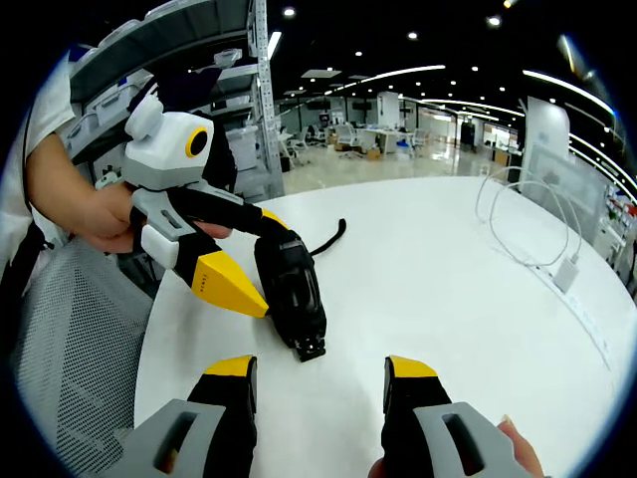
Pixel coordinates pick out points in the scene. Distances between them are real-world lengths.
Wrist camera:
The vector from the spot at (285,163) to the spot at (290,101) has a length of 2675 mm.
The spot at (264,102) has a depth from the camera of 684 mm.
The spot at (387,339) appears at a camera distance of 180 mm.
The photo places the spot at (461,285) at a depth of 223 mm.
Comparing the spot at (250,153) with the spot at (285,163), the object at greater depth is the spot at (285,163).
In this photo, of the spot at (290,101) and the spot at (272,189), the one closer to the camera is the spot at (272,189).
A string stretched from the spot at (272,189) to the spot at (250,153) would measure 280 mm.
